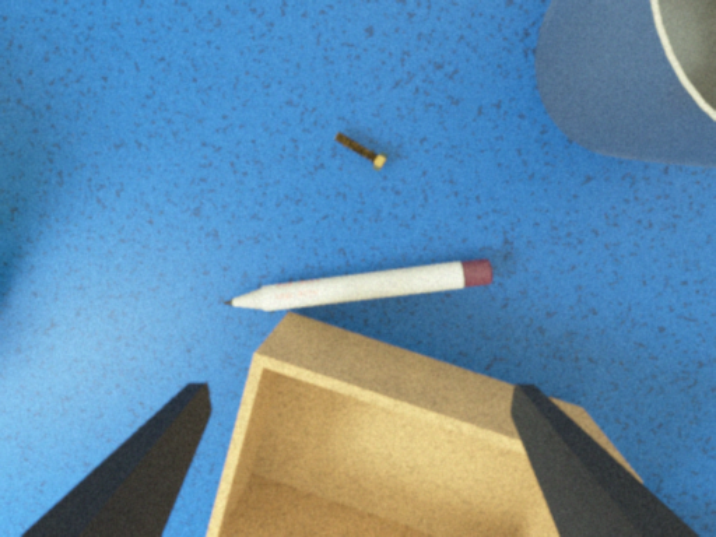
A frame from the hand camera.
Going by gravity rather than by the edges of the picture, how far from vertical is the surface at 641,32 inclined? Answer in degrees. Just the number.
2

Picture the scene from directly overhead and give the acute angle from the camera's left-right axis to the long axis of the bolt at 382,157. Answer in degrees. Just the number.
30

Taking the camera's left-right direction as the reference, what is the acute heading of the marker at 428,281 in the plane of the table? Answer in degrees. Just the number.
9

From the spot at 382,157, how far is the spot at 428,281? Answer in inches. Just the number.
2.5

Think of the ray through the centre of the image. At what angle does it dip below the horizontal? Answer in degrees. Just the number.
76

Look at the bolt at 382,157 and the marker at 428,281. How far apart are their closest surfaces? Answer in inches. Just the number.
1.9

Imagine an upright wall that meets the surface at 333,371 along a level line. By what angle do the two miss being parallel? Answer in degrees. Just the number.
1

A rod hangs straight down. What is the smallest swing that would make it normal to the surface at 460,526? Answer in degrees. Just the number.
0

